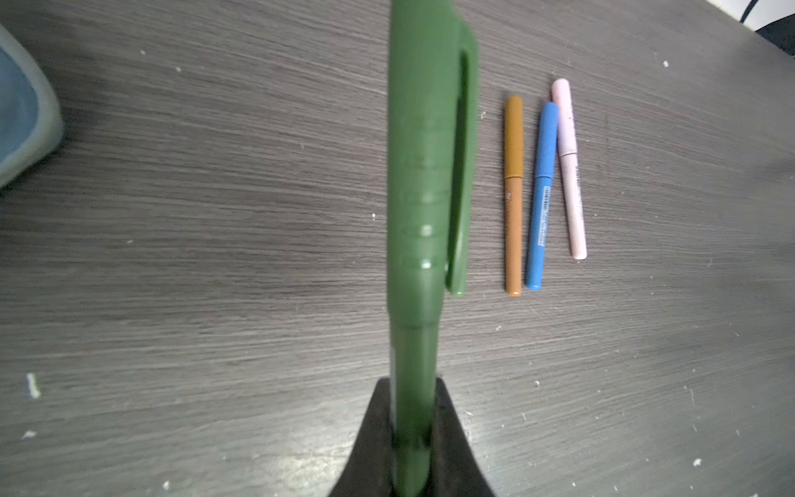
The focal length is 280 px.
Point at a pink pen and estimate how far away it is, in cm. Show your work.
Location: (561, 92)
Endpoints: (559, 79), (580, 259)
Span in pixels = √((580 - 559)² + (259 - 79)²) = 181 px
Physical span ≈ 14.1 cm
Distance from the camera = focal length · physical span / span in pixels = 280 · 14.1 / 181 = 21.8 cm
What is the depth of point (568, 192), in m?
0.23
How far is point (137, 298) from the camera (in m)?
0.13
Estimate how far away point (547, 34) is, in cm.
24.3
